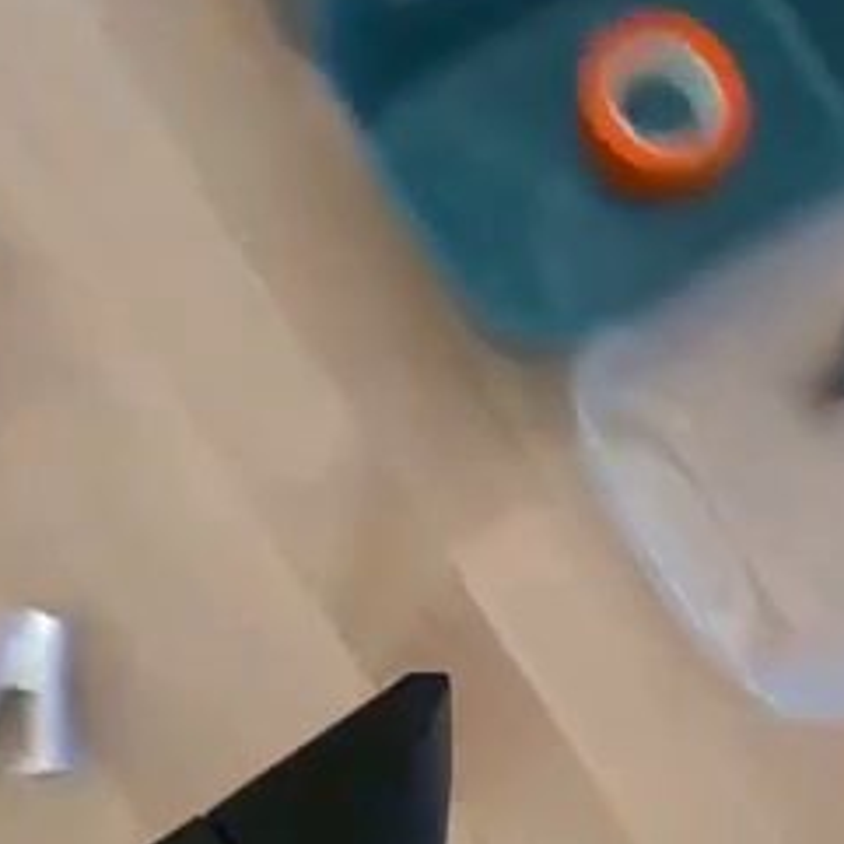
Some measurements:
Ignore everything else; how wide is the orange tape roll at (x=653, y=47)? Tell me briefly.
Looks like 6.2 centimeters.
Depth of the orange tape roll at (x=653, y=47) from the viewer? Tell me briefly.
42.4 centimeters or so.
